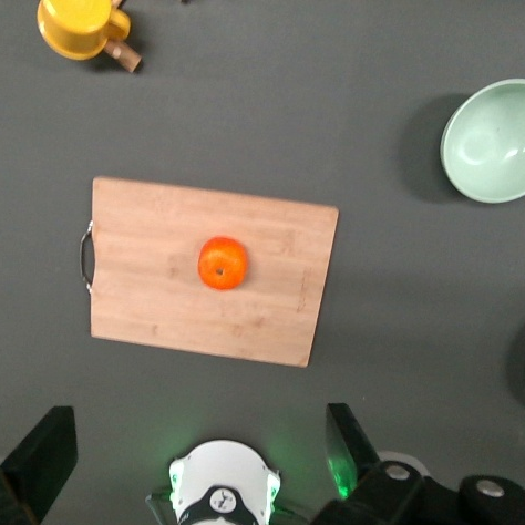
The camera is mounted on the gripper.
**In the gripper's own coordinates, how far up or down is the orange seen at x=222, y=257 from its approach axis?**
The gripper should go 0.045 m up.

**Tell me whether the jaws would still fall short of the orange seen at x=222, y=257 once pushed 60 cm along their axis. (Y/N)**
N.

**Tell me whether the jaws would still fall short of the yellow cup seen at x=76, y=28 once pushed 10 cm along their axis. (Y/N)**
Y.

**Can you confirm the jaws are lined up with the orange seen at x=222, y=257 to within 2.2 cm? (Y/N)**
N.

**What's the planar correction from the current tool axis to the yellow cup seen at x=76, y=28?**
Move 0.145 m left and 0.283 m up.

